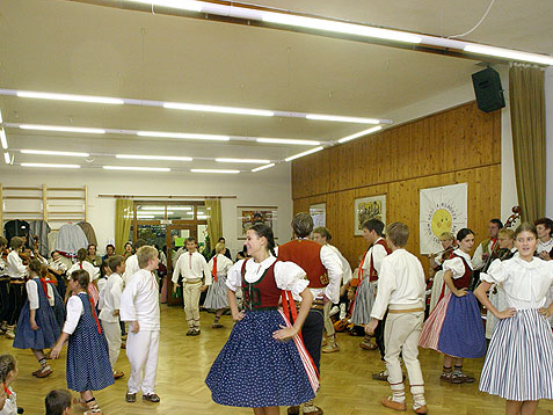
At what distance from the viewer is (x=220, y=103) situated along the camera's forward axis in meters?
9.12

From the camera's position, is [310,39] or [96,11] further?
[310,39]

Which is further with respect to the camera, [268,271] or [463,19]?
[463,19]

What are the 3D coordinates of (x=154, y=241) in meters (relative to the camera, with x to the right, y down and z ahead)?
(-3.21, 0.90, 12.18)

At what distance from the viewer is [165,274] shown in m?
11.6

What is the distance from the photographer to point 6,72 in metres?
6.82

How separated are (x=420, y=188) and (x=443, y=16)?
3891 mm

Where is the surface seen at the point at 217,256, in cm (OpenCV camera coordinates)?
(-117, 97, 914)

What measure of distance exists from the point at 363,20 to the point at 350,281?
338 centimetres

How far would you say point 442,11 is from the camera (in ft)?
18.4

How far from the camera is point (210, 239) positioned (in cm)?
1262

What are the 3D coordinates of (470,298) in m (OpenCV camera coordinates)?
(1.93, 0.92, 4.96)

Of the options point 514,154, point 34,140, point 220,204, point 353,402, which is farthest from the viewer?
point 220,204

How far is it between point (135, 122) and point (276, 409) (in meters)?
8.21

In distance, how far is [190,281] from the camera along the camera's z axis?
8249 millimetres

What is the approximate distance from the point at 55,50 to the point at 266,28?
2.87 m

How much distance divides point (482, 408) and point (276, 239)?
29.5 ft

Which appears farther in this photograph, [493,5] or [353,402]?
[493,5]

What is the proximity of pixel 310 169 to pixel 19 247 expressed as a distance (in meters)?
7.49

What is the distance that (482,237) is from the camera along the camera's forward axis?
312 inches

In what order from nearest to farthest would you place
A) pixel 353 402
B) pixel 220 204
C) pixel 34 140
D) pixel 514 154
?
1. pixel 353 402
2. pixel 514 154
3. pixel 34 140
4. pixel 220 204

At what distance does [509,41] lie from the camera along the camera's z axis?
22.0 ft

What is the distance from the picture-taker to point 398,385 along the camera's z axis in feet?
14.2
